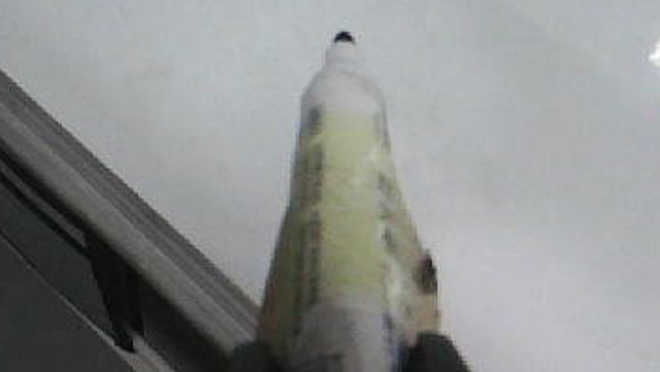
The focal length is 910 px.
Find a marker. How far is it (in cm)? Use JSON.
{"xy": [350, 285], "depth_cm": 11.6}
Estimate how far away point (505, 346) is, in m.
0.257
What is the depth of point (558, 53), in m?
0.237
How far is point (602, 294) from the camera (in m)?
0.243
